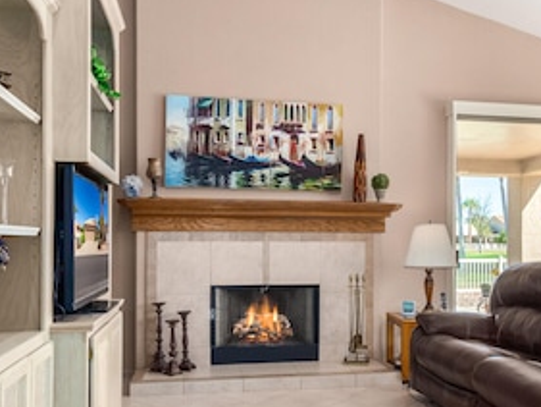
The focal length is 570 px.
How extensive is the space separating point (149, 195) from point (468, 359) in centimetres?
263

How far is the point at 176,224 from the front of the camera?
4422 mm

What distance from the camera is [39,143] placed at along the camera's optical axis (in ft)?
7.58

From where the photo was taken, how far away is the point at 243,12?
4708 mm

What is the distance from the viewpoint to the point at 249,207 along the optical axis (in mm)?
4430

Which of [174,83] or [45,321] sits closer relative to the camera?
[45,321]

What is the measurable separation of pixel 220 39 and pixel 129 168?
1.24 meters

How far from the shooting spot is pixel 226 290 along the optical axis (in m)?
4.59

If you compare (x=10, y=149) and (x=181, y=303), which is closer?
(x=10, y=149)

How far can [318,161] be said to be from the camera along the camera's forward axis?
15.4ft

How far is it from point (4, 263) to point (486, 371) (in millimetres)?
2293

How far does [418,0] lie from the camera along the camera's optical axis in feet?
16.9

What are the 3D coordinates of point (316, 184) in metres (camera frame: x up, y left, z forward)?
(0.15, -0.39, 4.69)

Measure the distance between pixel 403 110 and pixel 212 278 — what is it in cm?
222

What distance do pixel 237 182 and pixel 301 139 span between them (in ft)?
2.06

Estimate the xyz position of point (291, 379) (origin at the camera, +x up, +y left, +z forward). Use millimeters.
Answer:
(-1319, -165, 4187)

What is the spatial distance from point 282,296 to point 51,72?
2806 millimetres

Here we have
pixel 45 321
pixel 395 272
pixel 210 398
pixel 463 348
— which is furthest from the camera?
pixel 395 272

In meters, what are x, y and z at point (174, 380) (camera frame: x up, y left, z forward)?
(-1.29, 0.69, 4.10)

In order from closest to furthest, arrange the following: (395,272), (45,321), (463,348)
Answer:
1. (45,321)
2. (463,348)
3. (395,272)

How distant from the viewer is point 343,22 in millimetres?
4841

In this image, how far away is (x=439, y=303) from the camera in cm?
485

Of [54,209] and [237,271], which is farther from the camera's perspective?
[237,271]
